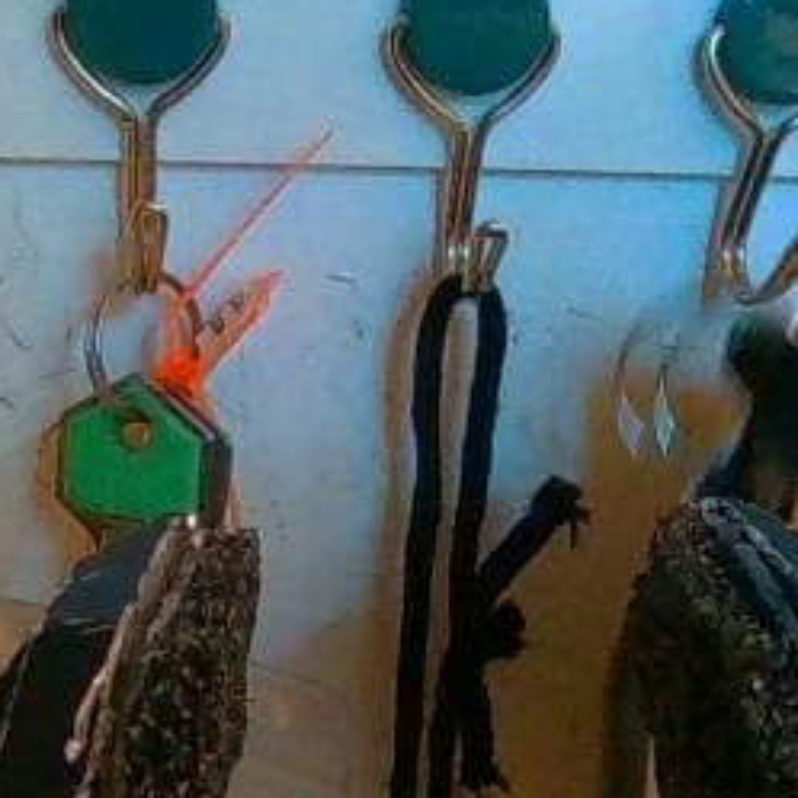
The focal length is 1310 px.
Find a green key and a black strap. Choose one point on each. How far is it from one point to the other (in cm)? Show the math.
Green key: at (142, 459), depth ≈ 13.1 cm
Black strap: at (482, 636), depth ≈ 14.9 cm
Difference in the image plane ≈ 4.2 cm
Depth difference = 14.9 − 13.1 = 1.8 cm
Straight-line distance = √(difference in the image plane² + depth difference²) = √(4.2² + 1.8²) = 4.6 cm
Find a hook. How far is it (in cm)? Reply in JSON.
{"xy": [783, 43], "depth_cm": 13.1}
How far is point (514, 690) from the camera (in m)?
0.153
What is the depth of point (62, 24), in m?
0.124
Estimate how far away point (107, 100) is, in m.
0.127
